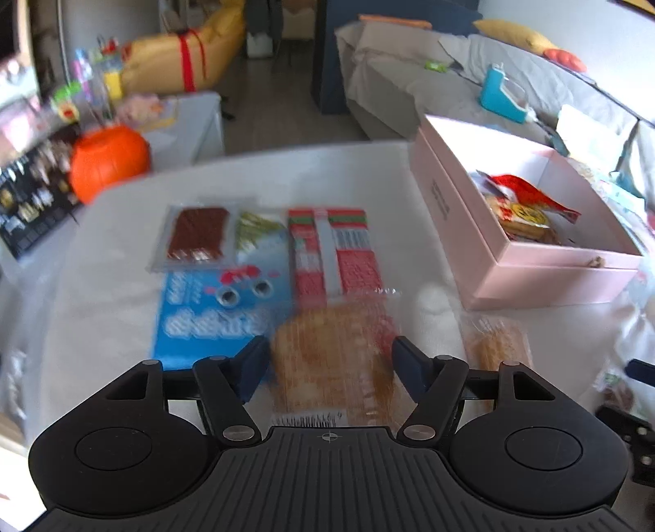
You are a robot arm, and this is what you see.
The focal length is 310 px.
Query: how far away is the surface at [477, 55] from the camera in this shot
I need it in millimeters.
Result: 1178 mm from the camera.
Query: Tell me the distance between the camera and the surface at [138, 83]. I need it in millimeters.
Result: 1113 mm from the camera.
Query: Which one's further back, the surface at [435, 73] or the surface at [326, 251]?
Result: The surface at [435, 73] is farther.
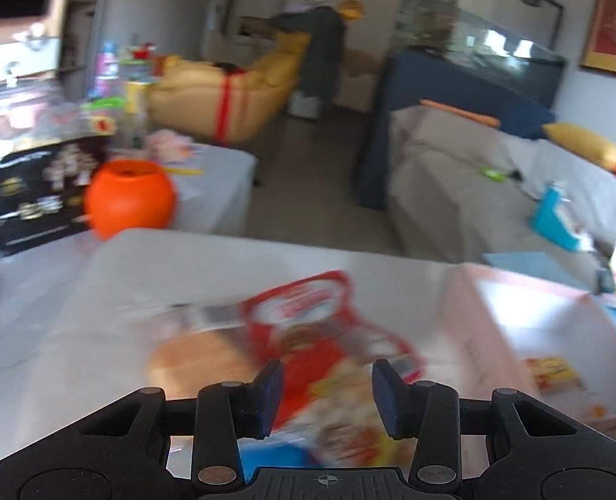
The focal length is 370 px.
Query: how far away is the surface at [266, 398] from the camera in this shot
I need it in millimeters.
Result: 98 mm from the camera.
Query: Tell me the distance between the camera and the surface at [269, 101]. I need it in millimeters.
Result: 1704 mm from the camera.
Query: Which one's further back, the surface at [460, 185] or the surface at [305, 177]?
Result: The surface at [305, 177] is farther.
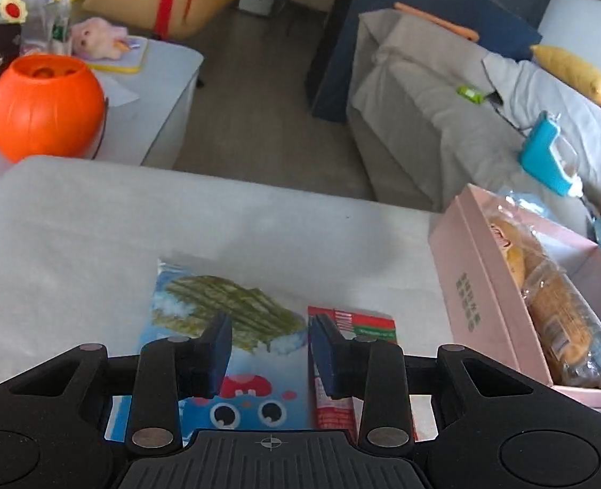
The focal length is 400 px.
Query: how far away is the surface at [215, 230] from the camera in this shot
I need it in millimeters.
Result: 266 mm from the camera.
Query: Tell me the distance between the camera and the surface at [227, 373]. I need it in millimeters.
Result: 176 mm from the camera.
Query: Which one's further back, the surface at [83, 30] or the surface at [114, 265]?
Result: The surface at [83, 30] is farther.
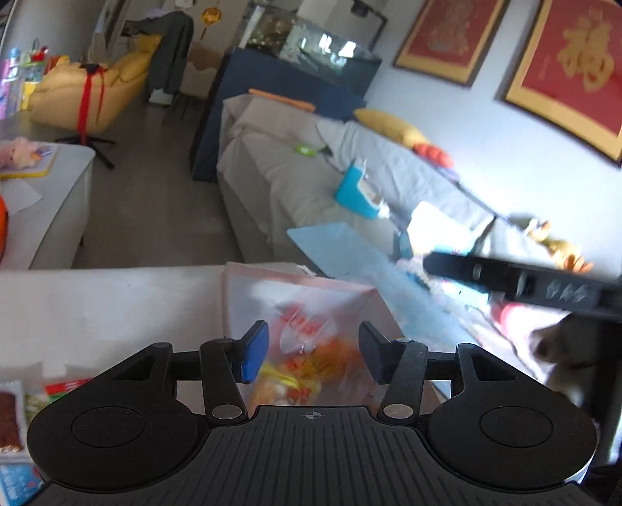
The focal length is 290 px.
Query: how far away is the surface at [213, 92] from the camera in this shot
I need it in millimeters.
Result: 1568 mm from the camera.
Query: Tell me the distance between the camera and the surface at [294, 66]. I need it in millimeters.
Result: 1481 mm from the camera.
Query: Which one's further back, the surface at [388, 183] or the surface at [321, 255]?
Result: The surface at [388, 183] is farther.
